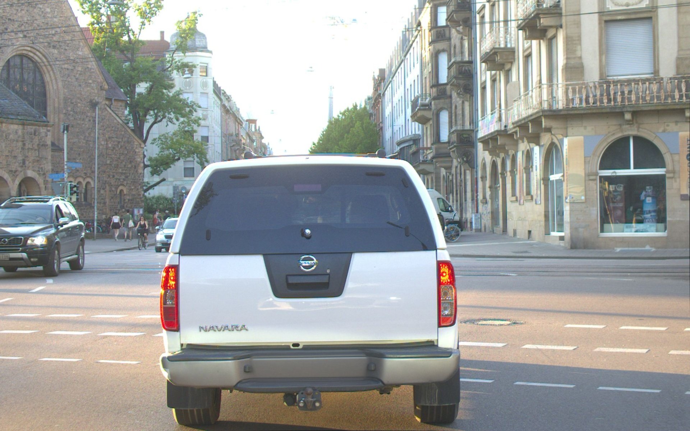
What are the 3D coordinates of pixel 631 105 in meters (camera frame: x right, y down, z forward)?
(9.46, -3.43, 40.38)

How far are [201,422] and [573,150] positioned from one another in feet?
119

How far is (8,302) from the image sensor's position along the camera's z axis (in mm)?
19246

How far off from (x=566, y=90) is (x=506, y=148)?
15658 millimetres

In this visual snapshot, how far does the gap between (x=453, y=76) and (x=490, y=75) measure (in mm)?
12605

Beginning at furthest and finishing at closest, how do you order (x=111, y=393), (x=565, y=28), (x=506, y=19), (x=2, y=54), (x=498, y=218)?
1. (x=2, y=54)
2. (x=498, y=218)
3. (x=506, y=19)
4. (x=565, y=28)
5. (x=111, y=393)

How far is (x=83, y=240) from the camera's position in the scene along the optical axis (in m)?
29.1

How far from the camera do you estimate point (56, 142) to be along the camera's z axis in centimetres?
7097

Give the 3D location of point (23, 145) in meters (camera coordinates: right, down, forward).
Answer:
(-17.68, -3.63, 68.27)

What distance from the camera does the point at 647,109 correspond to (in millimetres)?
40455

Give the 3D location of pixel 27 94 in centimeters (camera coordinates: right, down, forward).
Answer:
(-1807, -662, 7072)

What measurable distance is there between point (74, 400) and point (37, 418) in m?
0.76

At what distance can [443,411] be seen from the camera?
7559mm

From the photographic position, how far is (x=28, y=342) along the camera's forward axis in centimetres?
1337

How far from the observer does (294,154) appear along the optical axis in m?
8.54

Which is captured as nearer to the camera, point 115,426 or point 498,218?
point 115,426

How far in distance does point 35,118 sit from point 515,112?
99.2 ft

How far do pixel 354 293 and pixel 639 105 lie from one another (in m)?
35.1

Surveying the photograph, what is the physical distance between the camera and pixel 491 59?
6340 cm

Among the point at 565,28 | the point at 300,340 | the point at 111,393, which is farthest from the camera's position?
the point at 565,28

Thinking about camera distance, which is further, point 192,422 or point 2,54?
point 2,54

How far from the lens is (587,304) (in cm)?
1650
